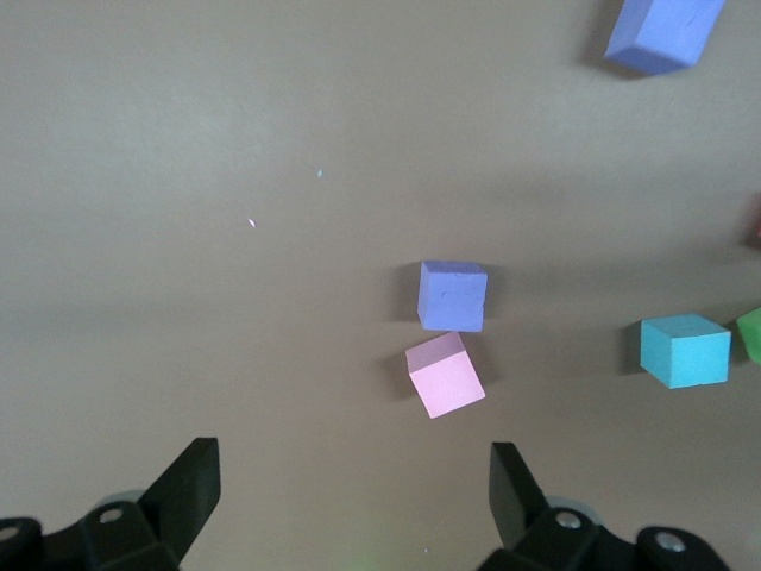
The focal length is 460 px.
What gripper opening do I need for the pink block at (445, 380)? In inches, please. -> about 2.5 inches
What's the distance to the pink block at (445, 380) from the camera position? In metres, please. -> about 0.480 metres
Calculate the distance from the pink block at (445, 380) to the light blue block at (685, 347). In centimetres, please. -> about 25.3 centimetres
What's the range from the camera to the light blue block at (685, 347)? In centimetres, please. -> about 47.7 centimetres
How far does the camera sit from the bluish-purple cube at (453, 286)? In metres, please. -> about 0.452 metres
